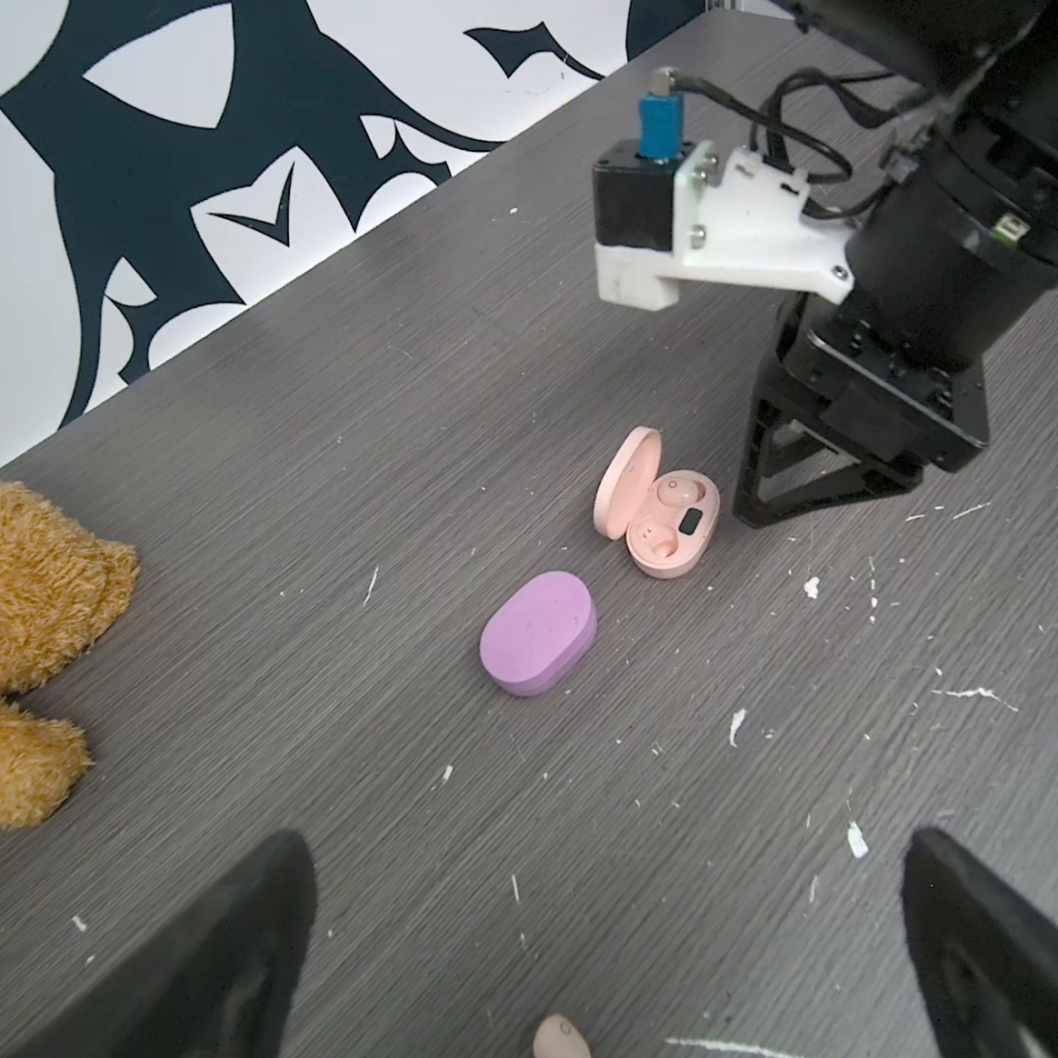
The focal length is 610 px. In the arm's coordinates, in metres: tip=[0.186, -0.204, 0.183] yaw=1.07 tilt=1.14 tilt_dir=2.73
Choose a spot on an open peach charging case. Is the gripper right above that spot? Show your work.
Open peach charging case: pixel (648, 561)
Going straight down, the gripper lands at: (683, 963)
Error right in the image ~ -0.001 m
Error up in the image ~ 0.157 m
Image right, in the arm's axes = (cos(yaw), sin(yaw)) = (cos(1.07), sin(1.07)) = (0.480, 0.877)
Image up, in the arm's axes = (-sin(yaw), cos(yaw)) = (-0.877, 0.480)
Move = error right * image right + error up * image up = -0.001 * (0.480, 0.877) + 0.157 * (-0.877, 0.480) = (-0.138, 0.074) m
Target = tip + move = (0.186, -0.204) + (-0.138, 0.074) = (0.048, -0.130) m
Length of the move = sqrt((-0.138)**2 + 0.074**2) = 0.157 m
Lined up (within 0.02 m)? 0.157 >= 0.02, so no
